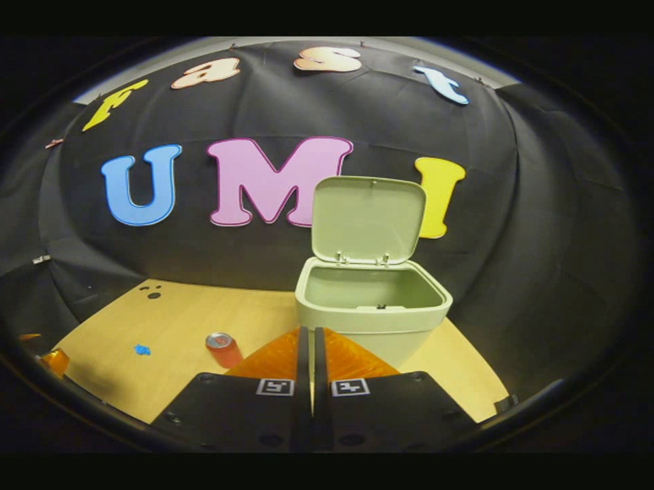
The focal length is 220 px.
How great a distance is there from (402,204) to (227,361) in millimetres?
491

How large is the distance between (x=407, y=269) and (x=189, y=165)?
61.3 cm

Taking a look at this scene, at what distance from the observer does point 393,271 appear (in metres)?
0.43

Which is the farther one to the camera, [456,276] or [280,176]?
[456,276]

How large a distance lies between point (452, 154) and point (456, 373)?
2.205ft

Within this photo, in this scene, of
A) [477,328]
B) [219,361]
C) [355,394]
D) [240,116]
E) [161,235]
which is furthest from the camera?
[477,328]

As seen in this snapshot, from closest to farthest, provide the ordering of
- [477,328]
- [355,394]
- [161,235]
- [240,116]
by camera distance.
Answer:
[355,394] < [240,116] < [161,235] < [477,328]

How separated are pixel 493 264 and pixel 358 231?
0.69 metres

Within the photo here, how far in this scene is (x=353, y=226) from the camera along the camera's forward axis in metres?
0.40

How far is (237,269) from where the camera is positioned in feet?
2.24

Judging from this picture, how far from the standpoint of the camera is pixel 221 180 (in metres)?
0.49

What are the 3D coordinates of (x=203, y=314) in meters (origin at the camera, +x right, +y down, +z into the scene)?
(-0.401, 0.257, 0.584)

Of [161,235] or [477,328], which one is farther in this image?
[477,328]

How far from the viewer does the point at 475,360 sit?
0.40m

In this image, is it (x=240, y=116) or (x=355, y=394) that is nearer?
(x=355, y=394)

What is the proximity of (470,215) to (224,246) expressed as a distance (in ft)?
2.67

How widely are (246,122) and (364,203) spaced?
1.250ft

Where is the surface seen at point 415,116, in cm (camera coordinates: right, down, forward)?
(24.7, -39.5, 44.9)

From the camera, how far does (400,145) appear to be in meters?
0.49

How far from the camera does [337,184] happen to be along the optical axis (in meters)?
0.36

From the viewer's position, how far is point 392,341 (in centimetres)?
25.0

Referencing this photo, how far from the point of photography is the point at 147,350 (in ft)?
1.15

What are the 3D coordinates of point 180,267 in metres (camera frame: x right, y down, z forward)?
(-0.535, 0.093, 0.654)
